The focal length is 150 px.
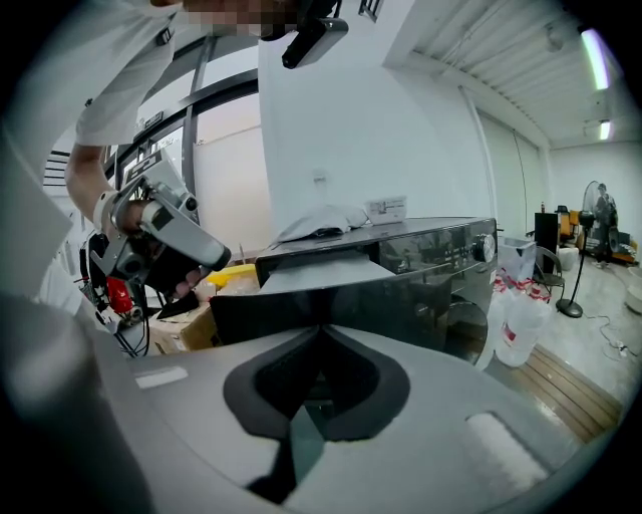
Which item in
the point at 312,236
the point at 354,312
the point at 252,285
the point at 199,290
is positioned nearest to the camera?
the point at 354,312

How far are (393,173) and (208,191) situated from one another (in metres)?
1.73

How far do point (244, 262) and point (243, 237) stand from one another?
0.26 metres

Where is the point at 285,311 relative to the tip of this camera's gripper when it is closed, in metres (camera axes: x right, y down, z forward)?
(-0.019, -0.008, 0.004)

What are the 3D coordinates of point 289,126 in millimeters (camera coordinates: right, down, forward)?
(-228, -964, 960)

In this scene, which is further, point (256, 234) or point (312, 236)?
point (256, 234)

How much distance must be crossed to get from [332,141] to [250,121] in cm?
93.9

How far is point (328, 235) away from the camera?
15.91 inches

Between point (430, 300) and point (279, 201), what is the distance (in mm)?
1111

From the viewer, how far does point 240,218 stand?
53.26 inches

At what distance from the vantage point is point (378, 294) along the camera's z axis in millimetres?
109

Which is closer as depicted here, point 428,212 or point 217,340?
point 217,340

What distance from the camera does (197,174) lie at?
1253 millimetres

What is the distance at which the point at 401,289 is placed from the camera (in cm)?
10.8

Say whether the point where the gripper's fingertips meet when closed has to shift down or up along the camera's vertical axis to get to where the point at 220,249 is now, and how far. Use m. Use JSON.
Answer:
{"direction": "up", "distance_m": 0.056}

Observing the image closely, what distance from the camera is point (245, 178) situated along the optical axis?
127.6 cm

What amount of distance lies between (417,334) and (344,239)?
182mm

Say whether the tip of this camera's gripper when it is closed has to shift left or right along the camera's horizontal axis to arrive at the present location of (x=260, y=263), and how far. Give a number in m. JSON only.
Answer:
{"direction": "left", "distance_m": 0.089}

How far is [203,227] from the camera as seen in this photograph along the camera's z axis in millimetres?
1366

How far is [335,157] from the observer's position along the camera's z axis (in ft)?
3.32

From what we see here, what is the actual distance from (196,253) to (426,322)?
20.4cm

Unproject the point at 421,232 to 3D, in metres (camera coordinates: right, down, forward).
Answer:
(0.176, -0.036, 0.232)

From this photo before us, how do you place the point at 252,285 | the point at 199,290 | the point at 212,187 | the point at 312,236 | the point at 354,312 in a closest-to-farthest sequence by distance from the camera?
the point at 354,312
the point at 312,236
the point at 252,285
the point at 199,290
the point at 212,187

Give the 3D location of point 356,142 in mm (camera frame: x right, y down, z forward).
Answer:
(283, -843, 992)

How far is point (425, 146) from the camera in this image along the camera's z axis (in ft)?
3.29

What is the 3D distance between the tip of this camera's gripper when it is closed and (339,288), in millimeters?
35

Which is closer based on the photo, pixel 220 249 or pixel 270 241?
pixel 220 249
